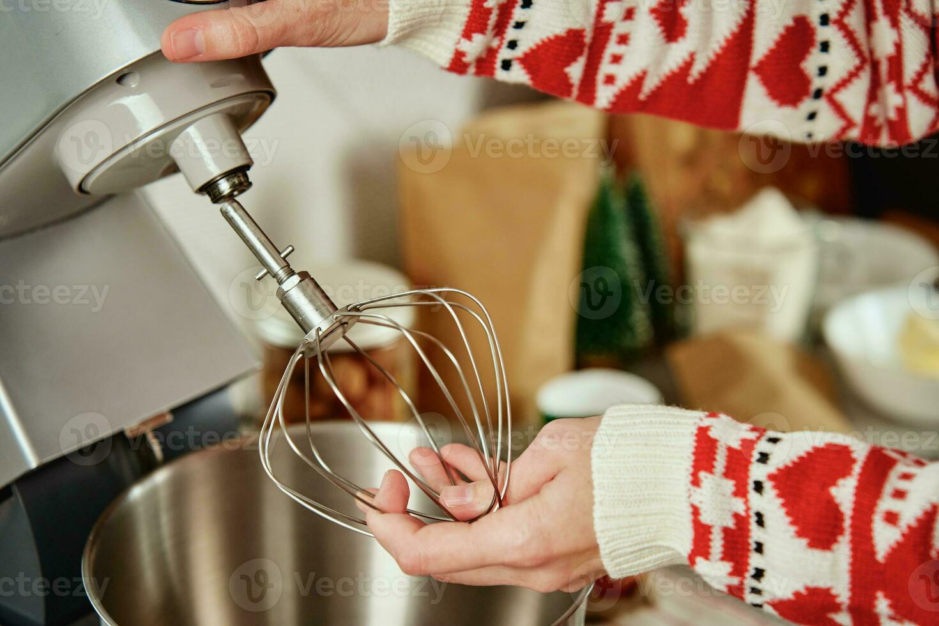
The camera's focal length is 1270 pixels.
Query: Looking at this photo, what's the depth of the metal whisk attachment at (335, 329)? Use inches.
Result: About 22.7 inches.
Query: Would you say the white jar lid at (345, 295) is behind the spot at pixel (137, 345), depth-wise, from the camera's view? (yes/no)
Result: Yes.
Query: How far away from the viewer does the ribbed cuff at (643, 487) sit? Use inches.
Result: About 23.1 inches.
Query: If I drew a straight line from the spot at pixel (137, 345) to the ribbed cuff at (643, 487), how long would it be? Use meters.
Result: About 0.263 meters.
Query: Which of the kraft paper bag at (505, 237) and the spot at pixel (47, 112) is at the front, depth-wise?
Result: The spot at pixel (47, 112).
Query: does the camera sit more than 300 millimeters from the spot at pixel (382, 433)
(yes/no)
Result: Yes.
